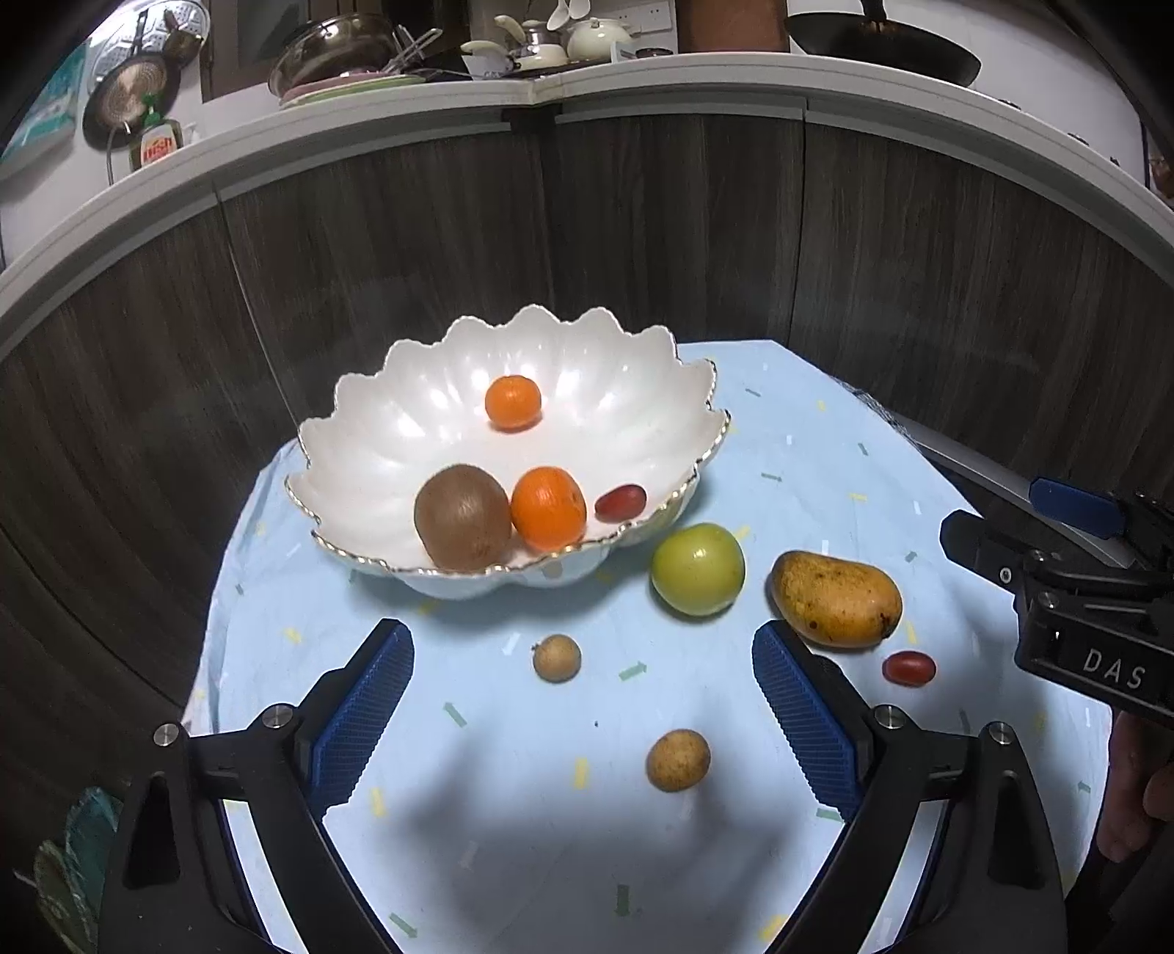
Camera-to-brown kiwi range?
roughly 21.4 centimetres
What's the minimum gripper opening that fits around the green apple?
roughly 4.7 centimetres
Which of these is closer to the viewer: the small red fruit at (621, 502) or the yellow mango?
the yellow mango
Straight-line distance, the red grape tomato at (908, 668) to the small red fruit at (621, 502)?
roughly 18.7 centimetres
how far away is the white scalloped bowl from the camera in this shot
roughly 31.4 centimetres
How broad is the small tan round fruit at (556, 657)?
roughly 2.3 centimetres
